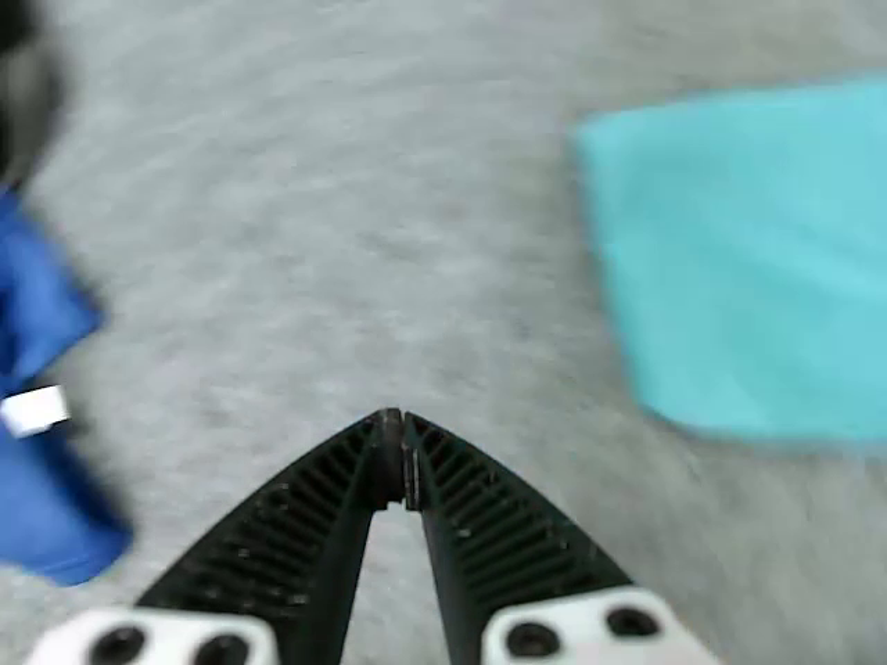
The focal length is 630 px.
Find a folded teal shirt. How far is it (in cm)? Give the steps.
Position in the image: (747, 263)
Edges: (731, 93), (731, 438)
Size in pixels = 438 − 93 = 345 px
Real size ≈ 15.3 cm
Distance = focal length × real size ÷ size in pixels = 630 × 15.3 ÷ 345 = 27.9 cm
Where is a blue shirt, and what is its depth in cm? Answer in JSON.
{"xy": [49, 513], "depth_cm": 23.2}
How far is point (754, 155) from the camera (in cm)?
28.1
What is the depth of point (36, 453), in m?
0.235
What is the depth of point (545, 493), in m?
0.271
